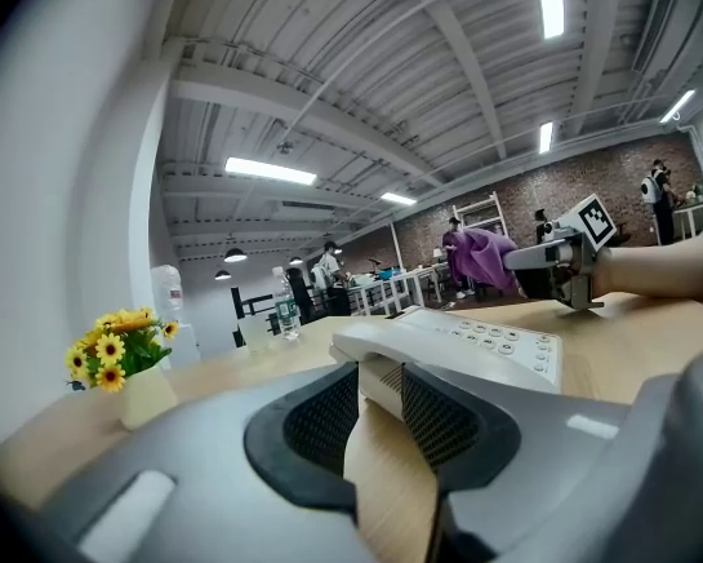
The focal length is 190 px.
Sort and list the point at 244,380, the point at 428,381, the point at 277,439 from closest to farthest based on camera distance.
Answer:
the point at 277,439
the point at 428,381
the point at 244,380

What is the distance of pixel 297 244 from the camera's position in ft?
18.544

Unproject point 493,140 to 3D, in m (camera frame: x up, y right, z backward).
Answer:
(2.498, 2.423, -2.391)

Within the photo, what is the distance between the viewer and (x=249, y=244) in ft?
16.404

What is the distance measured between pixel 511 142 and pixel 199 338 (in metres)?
8.151

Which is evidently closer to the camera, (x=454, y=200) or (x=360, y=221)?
(x=454, y=200)

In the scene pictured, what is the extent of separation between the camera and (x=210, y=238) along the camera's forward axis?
4210mm

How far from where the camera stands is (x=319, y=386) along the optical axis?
0.065 meters

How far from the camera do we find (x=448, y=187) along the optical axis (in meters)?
3.898

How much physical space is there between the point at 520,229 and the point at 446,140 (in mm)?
2344

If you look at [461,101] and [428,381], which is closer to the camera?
[428,381]

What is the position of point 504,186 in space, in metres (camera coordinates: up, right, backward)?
(2.047, 3.246, -3.145)

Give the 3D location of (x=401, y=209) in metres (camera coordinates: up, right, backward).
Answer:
(1.892, 1.298, -4.795)

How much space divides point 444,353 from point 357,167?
3648mm

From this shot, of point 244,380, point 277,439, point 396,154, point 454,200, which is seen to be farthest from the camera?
point 454,200

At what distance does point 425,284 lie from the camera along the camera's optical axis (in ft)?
13.349

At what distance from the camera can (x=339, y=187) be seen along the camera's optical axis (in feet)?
12.311

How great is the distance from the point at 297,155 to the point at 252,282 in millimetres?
3797

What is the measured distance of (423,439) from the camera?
66mm

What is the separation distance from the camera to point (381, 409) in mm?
199

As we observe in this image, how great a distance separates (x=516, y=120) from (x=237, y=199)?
5.054 m

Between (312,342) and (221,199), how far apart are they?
377.9 centimetres

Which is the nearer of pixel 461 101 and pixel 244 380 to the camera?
pixel 244 380
